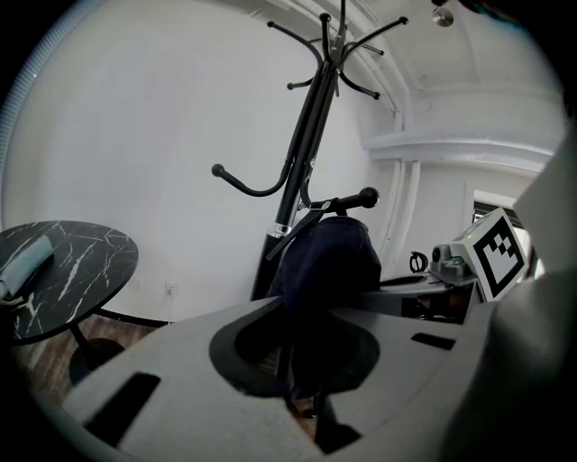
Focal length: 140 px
**What's the length of the vector from the knobbed hook at pixel x=365, y=196 to the spot at pixel x=385, y=152?
[A] 470 millimetres
[B] 897 millimetres
[C] 1710 millimetres**
C

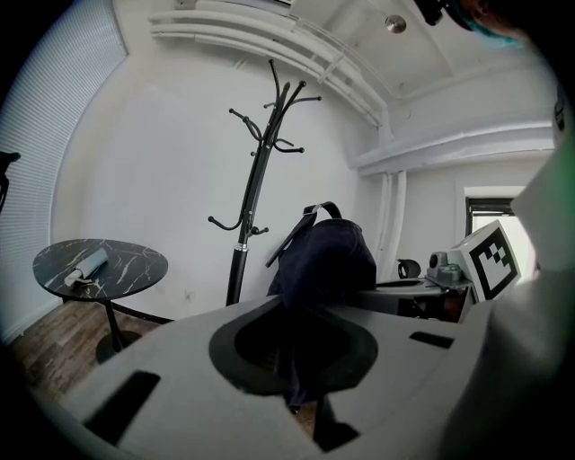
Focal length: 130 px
**What's the length of the vector from the spot at pixel x=252, y=113 to the spot at pixel x=253, y=165?
[A] 689 millimetres
[B] 467 millimetres
[C] 1015 millimetres**
C

